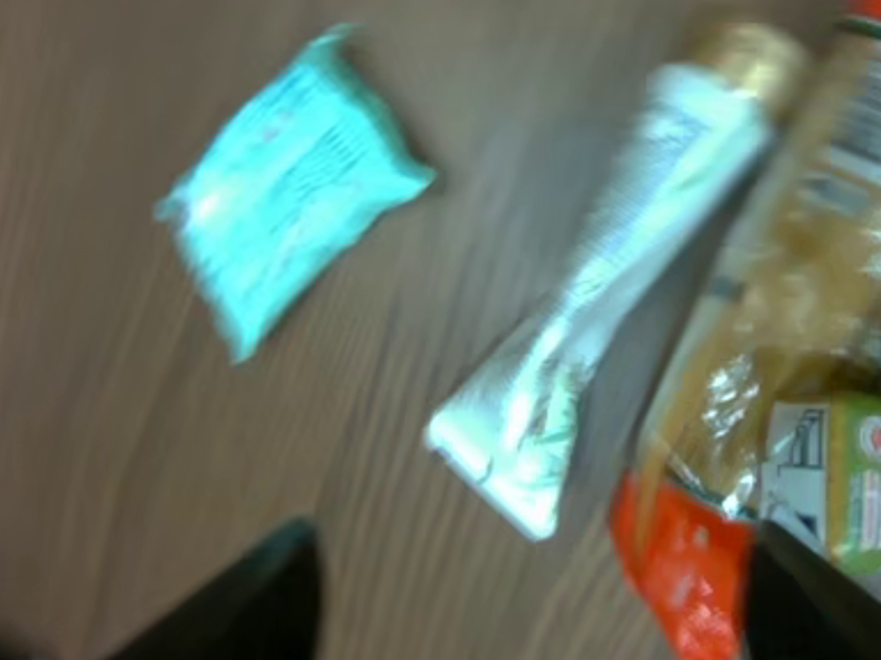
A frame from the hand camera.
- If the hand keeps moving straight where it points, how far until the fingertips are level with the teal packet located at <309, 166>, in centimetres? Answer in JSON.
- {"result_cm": 23.7}
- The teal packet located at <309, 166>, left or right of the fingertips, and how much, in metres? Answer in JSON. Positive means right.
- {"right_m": -0.095}
